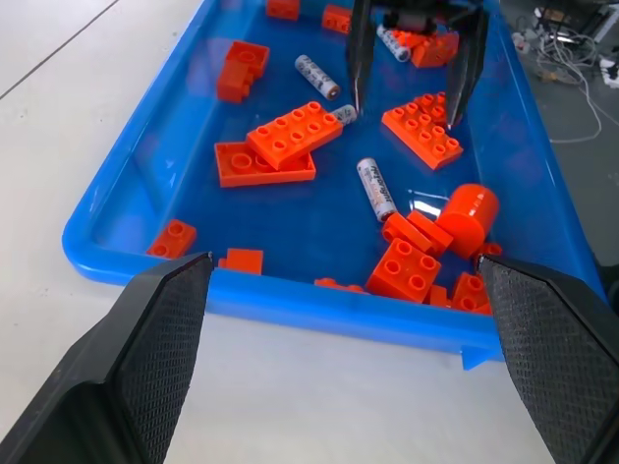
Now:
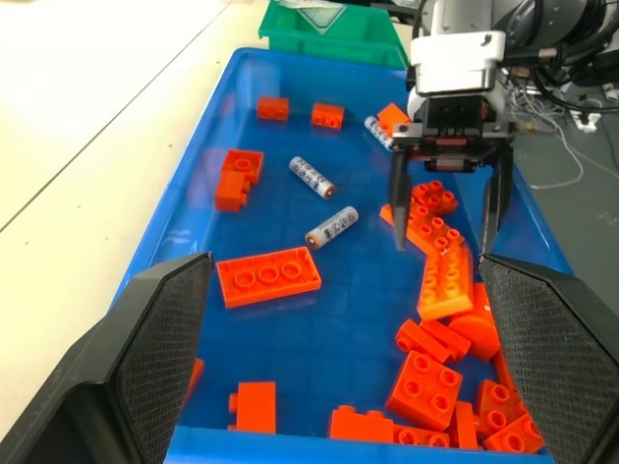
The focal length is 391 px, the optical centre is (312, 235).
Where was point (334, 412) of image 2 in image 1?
[316, 281]
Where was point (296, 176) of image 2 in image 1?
[301, 74]
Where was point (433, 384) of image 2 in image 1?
[412, 267]
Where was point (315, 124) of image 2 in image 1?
[326, 27]
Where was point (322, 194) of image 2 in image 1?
[326, 93]
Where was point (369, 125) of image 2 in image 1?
[382, 33]
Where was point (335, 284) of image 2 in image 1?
[329, 177]
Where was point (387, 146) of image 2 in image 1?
[397, 56]
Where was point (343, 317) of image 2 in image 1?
[334, 206]
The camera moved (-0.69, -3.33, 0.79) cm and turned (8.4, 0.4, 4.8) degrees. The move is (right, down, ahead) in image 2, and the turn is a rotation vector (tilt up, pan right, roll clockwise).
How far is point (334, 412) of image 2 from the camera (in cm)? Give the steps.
Match in image 1: (316, 281)
Lens distortion: small
Without the rotation = (316, 281) rotated by (-8.4, -0.4, -4.8) degrees = (320, 340)
Disparity in y = 340 - 412 = -72 px
Pixels from centre = 340 - 235 = 105 px
Depth = (focal length * move down - pixels from centre * move ahead) / disparity = (391 * (-3.33) - 105 * 0.79) / (-72) = (-1302.03 - 82.95) / (-72) = -1384.98 / (-72) = 19.2 cm
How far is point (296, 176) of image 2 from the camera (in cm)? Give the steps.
Match in image 1: (301, 74)
Lens distortion: small
Without the rotation = (301, 74) rotated by (-8.4, -0.4, -4.8) degrees = (288, 139)
Disparity in y = 139 - 176 = -37 px
Pixels from centre = 139 - 235 = -96 px
Depth = (focal length * move down - pixels from centre * move ahead) / disparity = (391 * (-3.33) - (-96) * 0.79) / (-37) = (-1302.03 - (-75.84)) / (-37) = -1226.19 / (-37) = 33.1 cm
